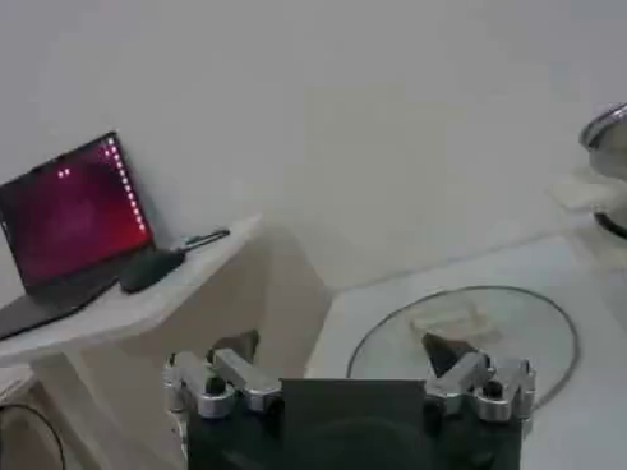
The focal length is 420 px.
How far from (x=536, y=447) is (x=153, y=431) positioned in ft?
3.441

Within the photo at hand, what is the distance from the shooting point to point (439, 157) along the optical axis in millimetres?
704

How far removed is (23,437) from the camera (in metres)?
1.151

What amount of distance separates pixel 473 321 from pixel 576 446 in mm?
174

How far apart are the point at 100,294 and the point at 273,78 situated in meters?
0.458

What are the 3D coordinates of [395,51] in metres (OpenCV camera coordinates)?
(0.130, -0.290, 0.664)

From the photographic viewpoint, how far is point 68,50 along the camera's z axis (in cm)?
80.7

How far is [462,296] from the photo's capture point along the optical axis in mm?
632

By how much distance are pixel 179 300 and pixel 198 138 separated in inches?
15.47

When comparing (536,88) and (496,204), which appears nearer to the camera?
(536,88)

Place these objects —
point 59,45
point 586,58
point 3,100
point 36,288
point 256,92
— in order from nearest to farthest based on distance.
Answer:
point 586,58, point 256,92, point 59,45, point 3,100, point 36,288

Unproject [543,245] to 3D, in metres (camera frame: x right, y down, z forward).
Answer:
(0.369, 0.017, 0.666)

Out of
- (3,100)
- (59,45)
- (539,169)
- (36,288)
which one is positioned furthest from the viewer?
(36,288)

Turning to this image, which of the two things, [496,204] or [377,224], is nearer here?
[496,204]

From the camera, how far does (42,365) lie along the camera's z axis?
2.967 ft

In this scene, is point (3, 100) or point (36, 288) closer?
point (3, 100)

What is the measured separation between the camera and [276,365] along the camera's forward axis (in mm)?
953

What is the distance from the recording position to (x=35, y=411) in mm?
1154

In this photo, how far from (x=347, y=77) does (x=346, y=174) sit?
164mm

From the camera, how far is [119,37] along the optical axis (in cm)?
77.3

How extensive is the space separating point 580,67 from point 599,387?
458 millimetres

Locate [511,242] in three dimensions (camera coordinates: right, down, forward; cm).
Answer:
(34.2, 1.2, 71.7)

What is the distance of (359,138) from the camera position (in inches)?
28.65
